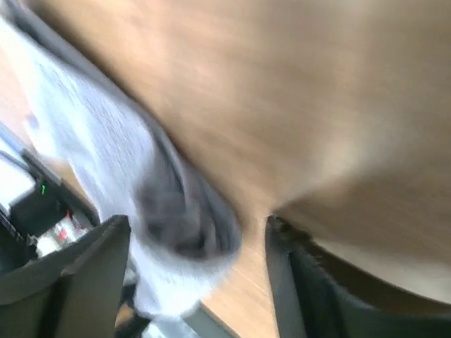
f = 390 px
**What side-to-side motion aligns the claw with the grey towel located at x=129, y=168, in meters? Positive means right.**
-0.033

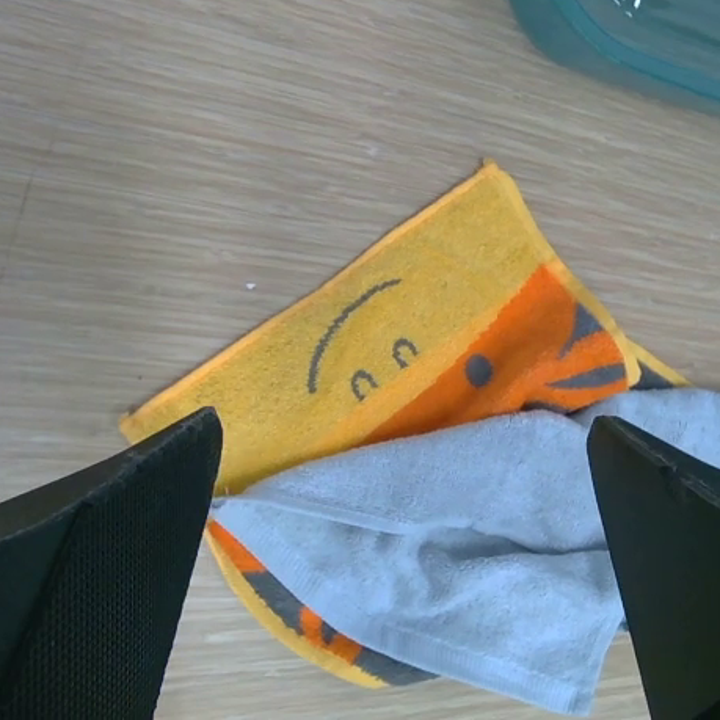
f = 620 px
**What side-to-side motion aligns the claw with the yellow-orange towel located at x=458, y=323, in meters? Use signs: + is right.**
0.025

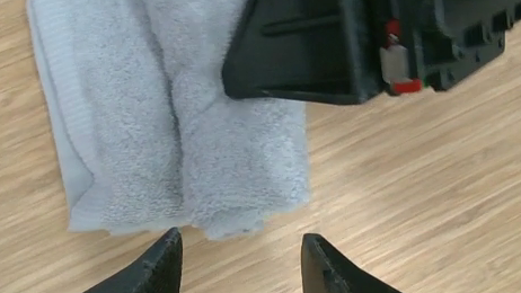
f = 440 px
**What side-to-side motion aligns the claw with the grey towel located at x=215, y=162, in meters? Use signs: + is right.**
-0.012

